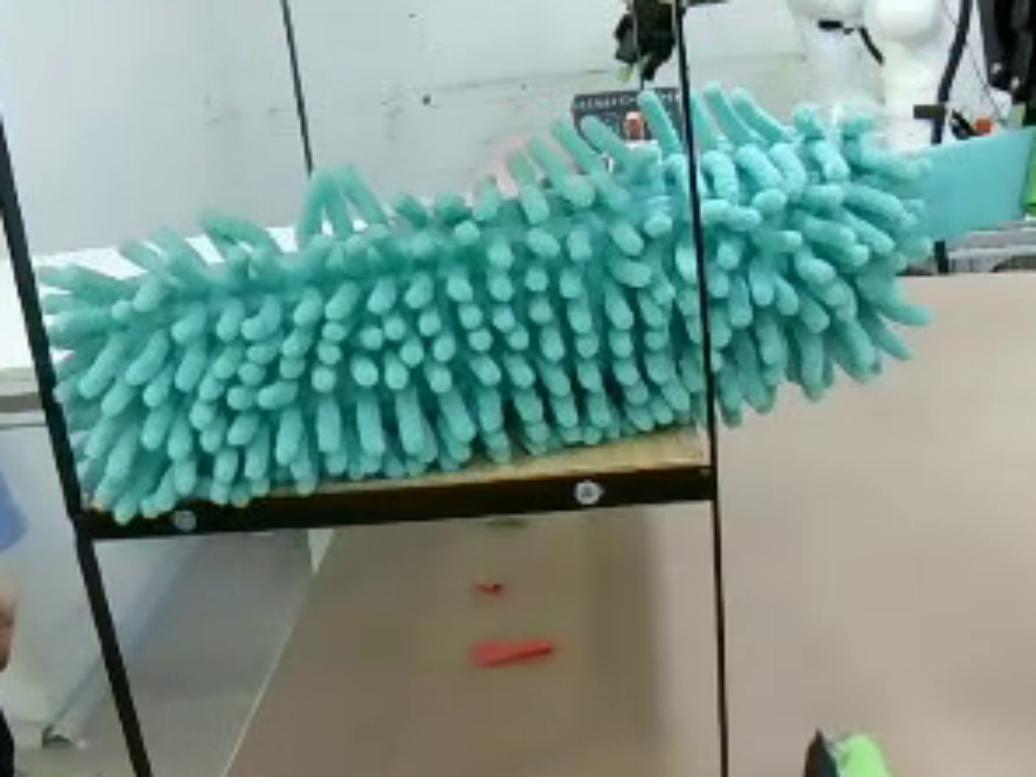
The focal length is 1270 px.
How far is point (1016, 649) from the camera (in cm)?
51.8
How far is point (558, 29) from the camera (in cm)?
347.5
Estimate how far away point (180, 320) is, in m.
0.394
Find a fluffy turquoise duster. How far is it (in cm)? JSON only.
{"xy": [411, 337], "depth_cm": 38.5}
